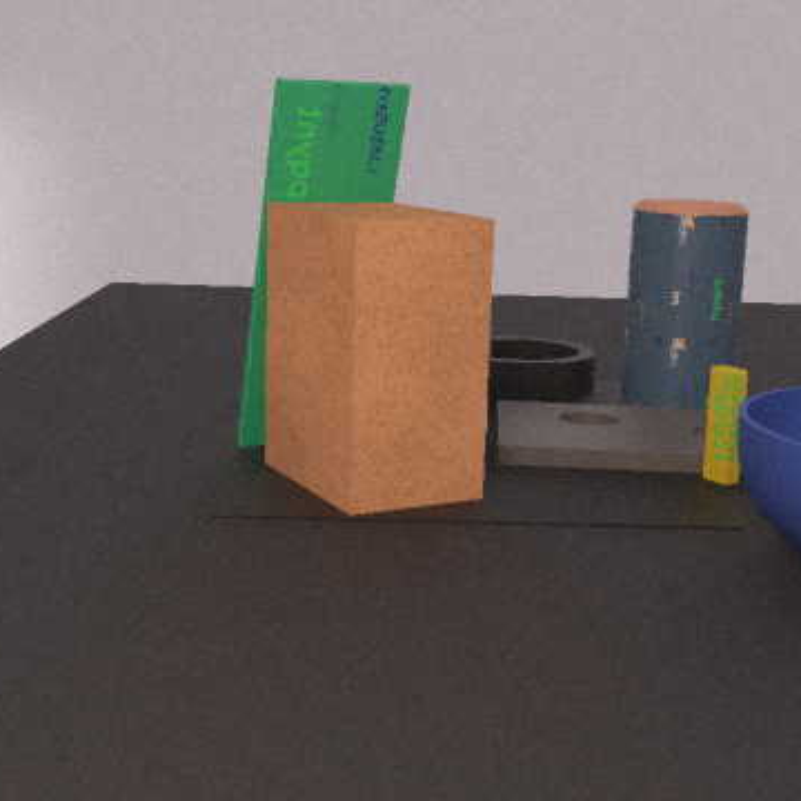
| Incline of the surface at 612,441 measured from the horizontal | 2° |
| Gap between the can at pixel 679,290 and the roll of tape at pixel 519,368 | 2.3 centimeters |
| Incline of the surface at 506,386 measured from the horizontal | 90° |
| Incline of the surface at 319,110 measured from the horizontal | 76° |
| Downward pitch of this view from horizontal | 12° |
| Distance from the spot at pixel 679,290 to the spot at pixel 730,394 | 14.5 centimeters |
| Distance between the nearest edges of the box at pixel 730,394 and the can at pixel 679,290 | 12.4 centimeters |
